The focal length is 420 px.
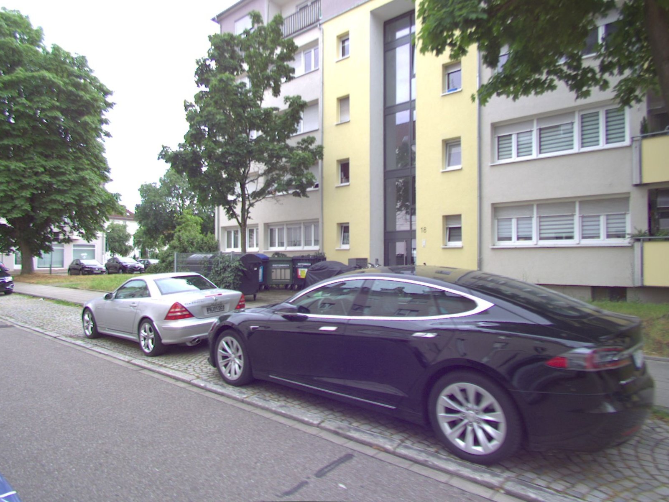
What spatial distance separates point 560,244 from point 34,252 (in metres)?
30.5

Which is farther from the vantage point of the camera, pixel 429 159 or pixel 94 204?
pixel 94 204

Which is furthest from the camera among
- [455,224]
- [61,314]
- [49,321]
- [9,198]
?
[9,198]

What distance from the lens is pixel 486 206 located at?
14774mm

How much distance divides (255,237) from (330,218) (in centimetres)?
549

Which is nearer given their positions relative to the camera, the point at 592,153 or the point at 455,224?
the point at 592,153

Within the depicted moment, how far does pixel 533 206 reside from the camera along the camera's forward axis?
14.1 m

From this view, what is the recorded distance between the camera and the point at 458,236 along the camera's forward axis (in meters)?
15.8

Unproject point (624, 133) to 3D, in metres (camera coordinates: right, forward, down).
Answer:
(8.37, 12.71, -3.32)

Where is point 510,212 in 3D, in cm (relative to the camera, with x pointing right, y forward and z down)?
(592, 1456, -127)

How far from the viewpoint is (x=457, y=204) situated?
15364mm

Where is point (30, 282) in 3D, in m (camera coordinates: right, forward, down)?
(-17.48, 22.81, 1.74)

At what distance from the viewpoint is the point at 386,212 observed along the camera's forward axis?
18.6m

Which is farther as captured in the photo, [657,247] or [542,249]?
[542,249]

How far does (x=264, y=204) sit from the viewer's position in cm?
2151

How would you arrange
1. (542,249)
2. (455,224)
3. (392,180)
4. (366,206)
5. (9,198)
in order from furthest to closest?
(9,198) > (392,180) > (366,206) > (455,224) > (542,249)

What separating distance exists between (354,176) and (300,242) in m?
4.43

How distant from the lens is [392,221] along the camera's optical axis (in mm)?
19152

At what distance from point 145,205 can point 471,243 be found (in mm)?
48513

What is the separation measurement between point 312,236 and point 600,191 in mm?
11408

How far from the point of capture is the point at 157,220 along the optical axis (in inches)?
2064

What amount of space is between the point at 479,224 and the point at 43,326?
13.3m

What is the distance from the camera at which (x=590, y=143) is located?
1331 centimetres
